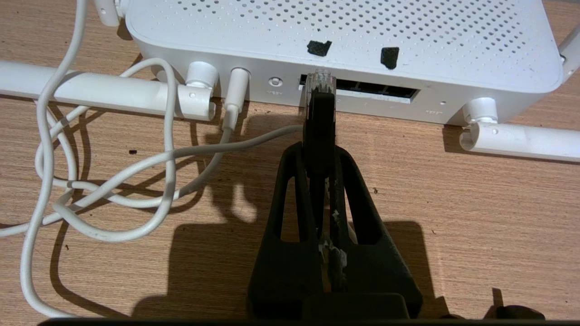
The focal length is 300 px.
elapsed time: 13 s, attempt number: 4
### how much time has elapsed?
13 s

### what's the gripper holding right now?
it's holding a clear plastic plug on the end of a cable.

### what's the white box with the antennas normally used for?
providing wifi and network connections

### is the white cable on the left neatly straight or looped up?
loosely looped and tangled

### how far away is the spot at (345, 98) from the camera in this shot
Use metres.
0.141m

